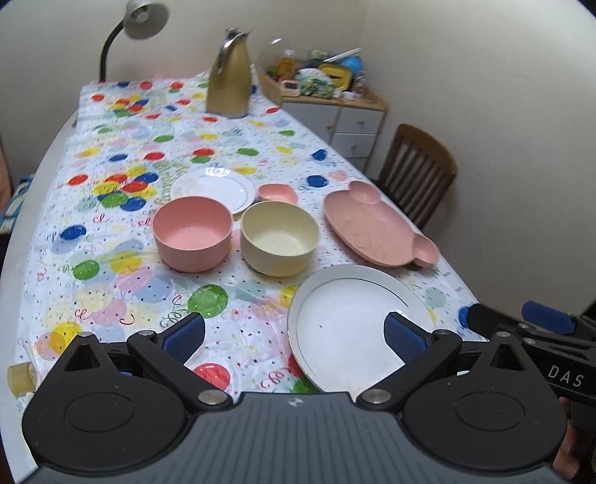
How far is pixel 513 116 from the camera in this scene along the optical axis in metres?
0.719

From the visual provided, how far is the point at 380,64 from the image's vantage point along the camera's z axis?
3.819 feet

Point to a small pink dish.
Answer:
(276, 193)

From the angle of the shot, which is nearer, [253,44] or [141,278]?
[141,278]

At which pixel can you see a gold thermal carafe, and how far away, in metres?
(228, 75), 0.678 metres

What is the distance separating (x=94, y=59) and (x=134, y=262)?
0.999m

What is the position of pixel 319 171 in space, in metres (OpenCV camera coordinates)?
(0.058, -0.177, 0.628)

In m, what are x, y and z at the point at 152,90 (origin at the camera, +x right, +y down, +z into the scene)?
(-0.503, -0.560, 0.779)

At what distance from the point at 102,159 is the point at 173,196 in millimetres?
263

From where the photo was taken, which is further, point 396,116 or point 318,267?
point 396,116

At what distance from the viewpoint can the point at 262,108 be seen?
85.6 centimetres

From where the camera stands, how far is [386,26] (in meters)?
1.036

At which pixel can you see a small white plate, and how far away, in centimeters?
(215, 188), 49.8 centimeters

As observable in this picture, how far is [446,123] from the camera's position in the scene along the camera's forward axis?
0.990m

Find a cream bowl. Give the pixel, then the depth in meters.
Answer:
[280, 238], 0.436 meters

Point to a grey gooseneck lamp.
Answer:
(140, 22)

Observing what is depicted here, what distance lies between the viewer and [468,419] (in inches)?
1.73

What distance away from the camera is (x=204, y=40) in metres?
0.882

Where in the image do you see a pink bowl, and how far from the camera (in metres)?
[191,233], 0.402 metres

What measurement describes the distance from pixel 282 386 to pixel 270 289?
13.6 cm

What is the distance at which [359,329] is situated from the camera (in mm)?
352

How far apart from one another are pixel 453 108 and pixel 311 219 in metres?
0.995

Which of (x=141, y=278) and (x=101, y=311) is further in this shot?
(x=141, y=278)
